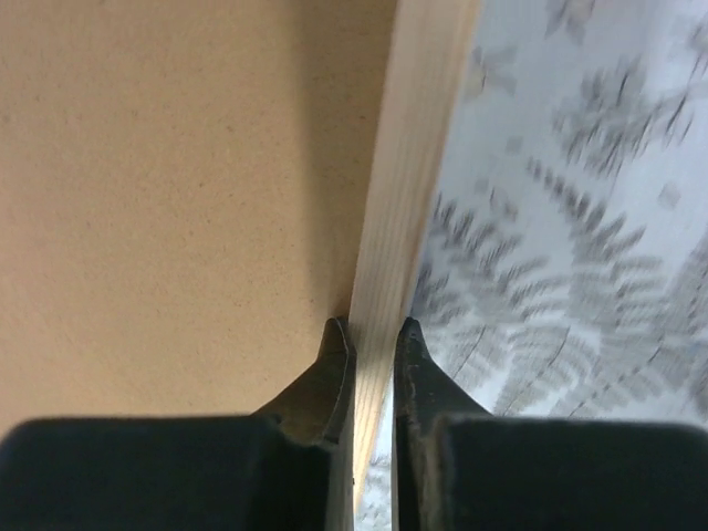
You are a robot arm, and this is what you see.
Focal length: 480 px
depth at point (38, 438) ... 1.3 inches
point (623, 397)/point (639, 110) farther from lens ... point (623, 397)
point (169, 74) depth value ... 5.1 inches
